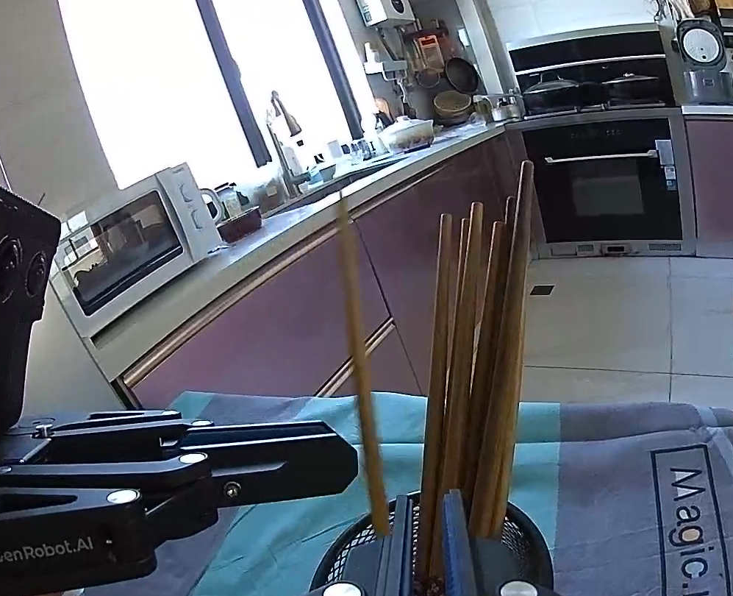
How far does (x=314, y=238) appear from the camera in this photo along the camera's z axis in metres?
1.07

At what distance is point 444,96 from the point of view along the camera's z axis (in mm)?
2492

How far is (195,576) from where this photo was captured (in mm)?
275

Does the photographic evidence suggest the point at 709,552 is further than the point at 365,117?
No

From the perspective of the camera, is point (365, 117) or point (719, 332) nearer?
point (719, 332)

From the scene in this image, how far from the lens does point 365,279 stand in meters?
1.20

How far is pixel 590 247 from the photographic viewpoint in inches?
87.27

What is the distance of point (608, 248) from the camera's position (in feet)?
7.07

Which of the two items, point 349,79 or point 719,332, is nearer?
point 719,332

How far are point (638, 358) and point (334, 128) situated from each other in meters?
1.82

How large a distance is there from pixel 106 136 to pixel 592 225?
2.23m

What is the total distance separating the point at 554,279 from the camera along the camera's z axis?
214.1 centimetres

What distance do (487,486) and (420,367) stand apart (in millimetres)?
1356

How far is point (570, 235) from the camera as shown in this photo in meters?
2.25

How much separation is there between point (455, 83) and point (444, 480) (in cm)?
273.8

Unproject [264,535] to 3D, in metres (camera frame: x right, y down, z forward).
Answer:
(-0.080, 0.169, 0.293)

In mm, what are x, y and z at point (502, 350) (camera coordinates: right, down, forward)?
(46, 17, 148)
